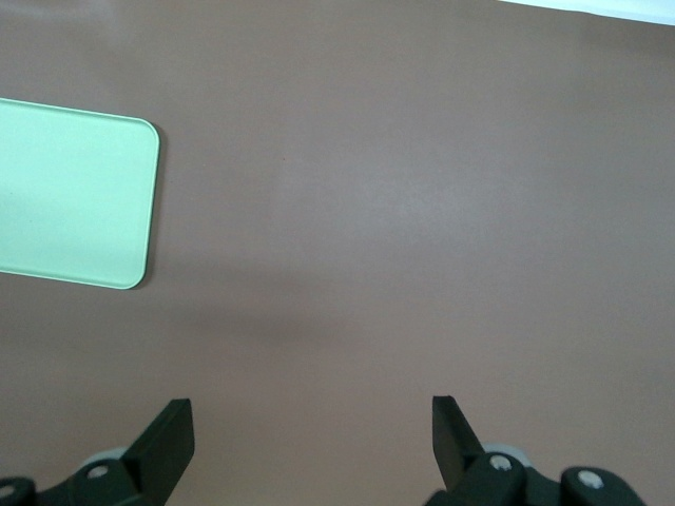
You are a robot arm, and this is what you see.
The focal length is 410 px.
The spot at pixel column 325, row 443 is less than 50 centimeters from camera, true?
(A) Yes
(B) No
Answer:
B
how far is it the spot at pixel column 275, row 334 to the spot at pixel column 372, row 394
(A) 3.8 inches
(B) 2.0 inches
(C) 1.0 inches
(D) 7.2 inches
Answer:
D
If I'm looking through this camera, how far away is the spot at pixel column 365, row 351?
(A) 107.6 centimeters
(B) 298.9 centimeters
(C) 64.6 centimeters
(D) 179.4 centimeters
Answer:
C
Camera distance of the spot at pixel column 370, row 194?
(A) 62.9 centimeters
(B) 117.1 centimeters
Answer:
A
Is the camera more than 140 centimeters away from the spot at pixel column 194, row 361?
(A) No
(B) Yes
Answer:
A
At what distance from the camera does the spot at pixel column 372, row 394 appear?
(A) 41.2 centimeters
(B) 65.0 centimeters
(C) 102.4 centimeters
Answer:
B
